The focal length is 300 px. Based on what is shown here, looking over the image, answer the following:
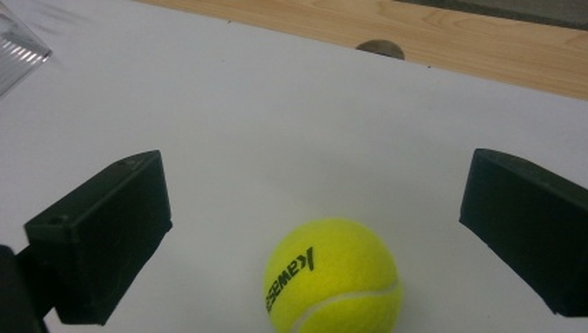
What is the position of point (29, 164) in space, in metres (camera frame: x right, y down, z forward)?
(-0.233, -0.002, 0.264)

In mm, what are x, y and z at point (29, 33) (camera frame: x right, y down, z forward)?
(-289, -145, 329)

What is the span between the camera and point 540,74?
0.808 feet

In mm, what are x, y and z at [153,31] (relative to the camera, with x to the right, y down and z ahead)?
(-153, -147, 327)

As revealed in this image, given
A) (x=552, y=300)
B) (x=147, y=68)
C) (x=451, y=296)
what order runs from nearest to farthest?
(x=552, y=300) → (x=451, y=296) → (x=147, y=68)

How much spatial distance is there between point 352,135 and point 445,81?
0.086 meters

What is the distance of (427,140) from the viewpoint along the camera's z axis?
8.40 inches

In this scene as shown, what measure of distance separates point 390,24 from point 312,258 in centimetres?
26.7

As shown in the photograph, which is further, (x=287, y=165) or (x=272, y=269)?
(x=287, y=165)

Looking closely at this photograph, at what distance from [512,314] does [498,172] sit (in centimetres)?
13.0

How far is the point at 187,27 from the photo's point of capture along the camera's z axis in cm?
32.0

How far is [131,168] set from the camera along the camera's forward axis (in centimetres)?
7.3

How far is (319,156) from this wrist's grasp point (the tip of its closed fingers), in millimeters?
111

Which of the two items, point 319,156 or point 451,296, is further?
point 319,156

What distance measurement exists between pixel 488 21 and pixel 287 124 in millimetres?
219

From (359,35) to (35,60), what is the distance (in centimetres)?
35.4

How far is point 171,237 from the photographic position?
211 mm

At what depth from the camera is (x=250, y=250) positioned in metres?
0.198

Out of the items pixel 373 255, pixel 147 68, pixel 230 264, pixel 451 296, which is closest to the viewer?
pixel 373 255

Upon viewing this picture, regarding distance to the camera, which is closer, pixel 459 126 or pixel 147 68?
pixel 459 126

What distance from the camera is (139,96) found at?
0.283 metres

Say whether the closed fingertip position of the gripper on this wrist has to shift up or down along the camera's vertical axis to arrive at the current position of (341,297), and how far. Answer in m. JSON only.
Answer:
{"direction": "down", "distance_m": 0.045}

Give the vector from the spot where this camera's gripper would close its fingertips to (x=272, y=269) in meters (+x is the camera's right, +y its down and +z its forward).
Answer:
(-0.018, 0.041, 0.025)

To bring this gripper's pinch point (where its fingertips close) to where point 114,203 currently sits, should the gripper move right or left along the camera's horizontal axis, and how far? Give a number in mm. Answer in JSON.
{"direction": "left", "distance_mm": 48}

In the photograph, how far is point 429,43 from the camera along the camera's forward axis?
0.922 ft

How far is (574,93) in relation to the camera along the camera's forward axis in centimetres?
23.3

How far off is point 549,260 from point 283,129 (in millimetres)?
191
